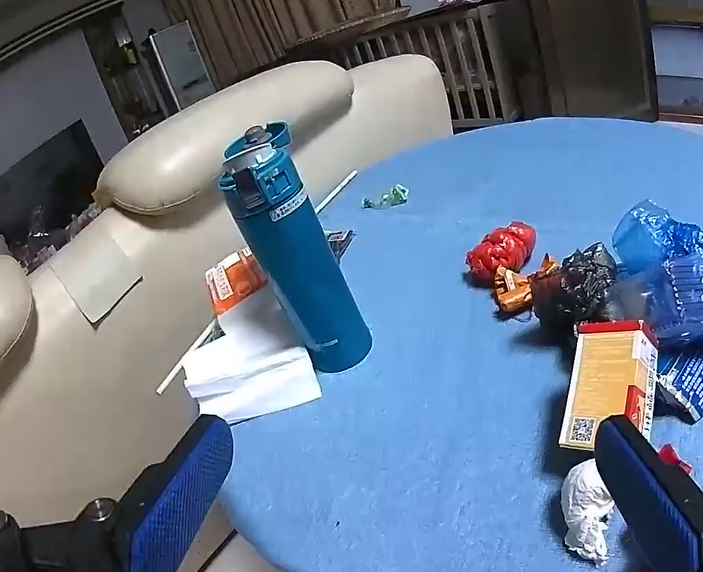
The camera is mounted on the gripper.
distance from camera to the teal bottle at (x=292, y=250)? 0.367 m
Camera distance of the round blue table at (x=447, y=478)? 0.292 m
The crumpled white tissue at (x=586, y=506) from the orange medicine box at (x=609, y=382), distance? 0.081 m
Please tell me whether the blue foil pack at (x=699, y=375) or the orange carton at (x=234, y=284) is farther from the camera. The orange carton
Can you tell how far the green wrapper at (x=386, y=197) is from the camera? 0.710 m
How far is the cream sofa at (x=62, y=271) from the green wrapper at (x=386, y=197)? 0.554 m
The black wrapper at (x=578, y=276) — depth? 0.319 m
If you measured from the camera, would the red wrapper at (x=501, y=250) or the crumpled white tissue at (x=586, y=506) be closer? The crumpled white tissue
